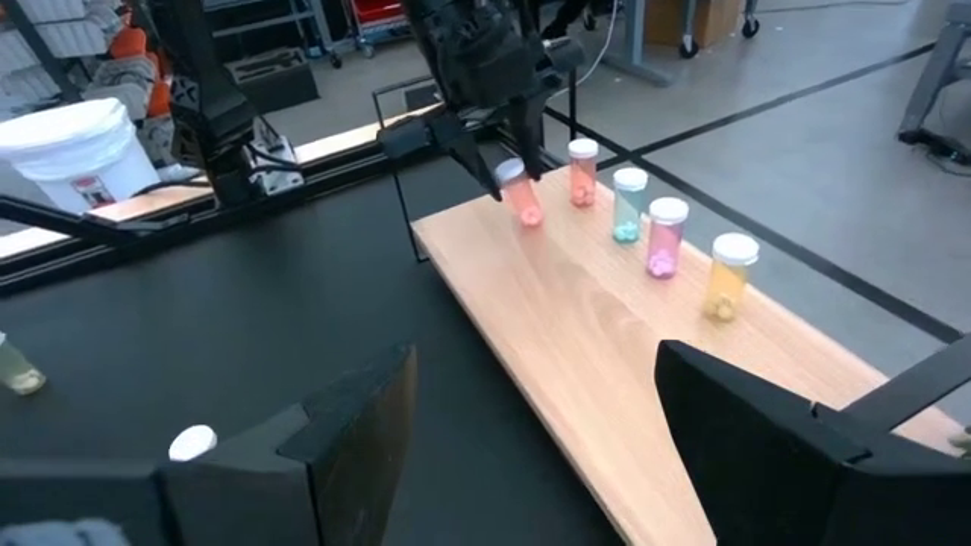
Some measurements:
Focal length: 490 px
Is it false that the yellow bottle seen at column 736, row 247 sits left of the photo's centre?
yes
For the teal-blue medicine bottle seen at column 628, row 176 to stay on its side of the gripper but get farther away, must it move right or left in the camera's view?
right
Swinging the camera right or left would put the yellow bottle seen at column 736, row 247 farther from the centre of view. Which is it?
left
